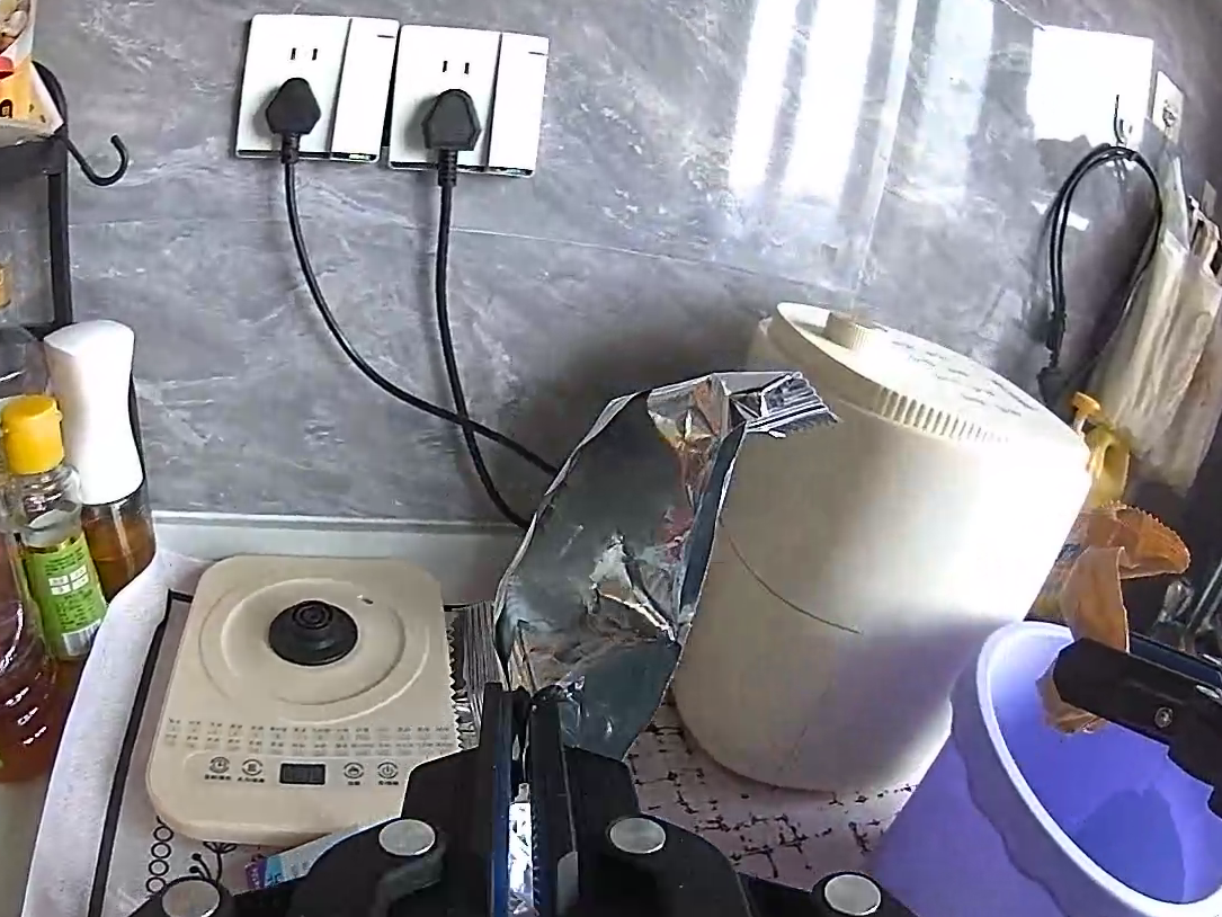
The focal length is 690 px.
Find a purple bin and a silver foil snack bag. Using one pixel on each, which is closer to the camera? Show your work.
Purple bin: at (1047, 851), depth ≈ 17.5 cm
Silver foil snack bag: at (597, 602), depth ≈ 12.7 cm
Comparison: 12.7 < 17.5
Closer to the camera: silver foil snack bag
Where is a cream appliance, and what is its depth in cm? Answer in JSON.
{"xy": [309, 688], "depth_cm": 38.4}
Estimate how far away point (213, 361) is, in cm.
41.1
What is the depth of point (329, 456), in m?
0.46
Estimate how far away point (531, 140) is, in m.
0.36
